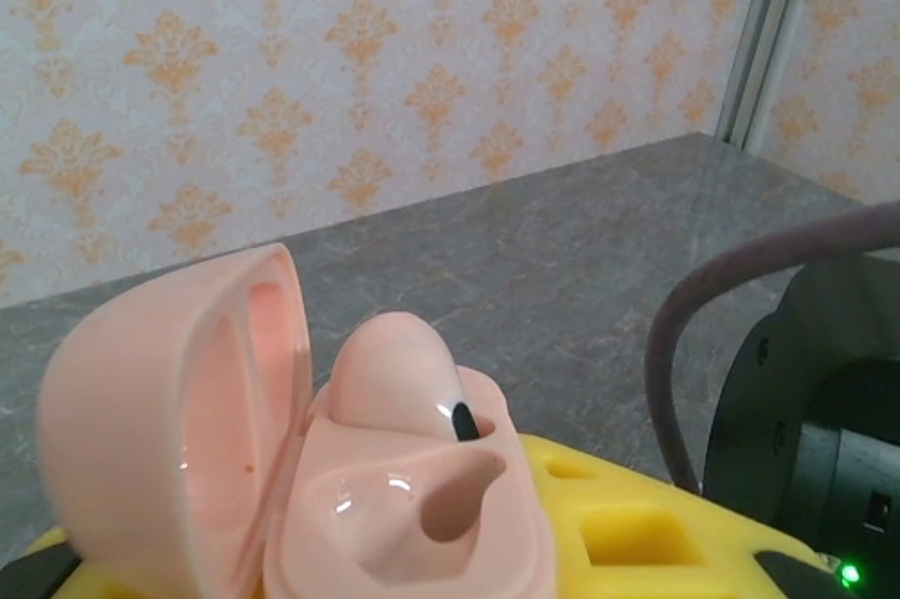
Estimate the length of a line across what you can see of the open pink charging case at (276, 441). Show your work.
Real size ≈ 4.6 cm
Opposite edges: (38, 441), (517, 441)
Size in pixels = 517 - 38 = 479 px
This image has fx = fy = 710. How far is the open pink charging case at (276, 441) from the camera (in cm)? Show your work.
Depth = focal length * real size / size in pixels = 710 * 4.6 / 479 = 6.8 cm
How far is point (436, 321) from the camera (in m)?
0.489
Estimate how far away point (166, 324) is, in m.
0.061
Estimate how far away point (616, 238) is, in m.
0.597
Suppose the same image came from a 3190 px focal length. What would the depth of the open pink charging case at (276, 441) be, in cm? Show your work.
Depth = focal length * real size / size in pixels = 3190 * 4.6 / 479 = 30.6 cm
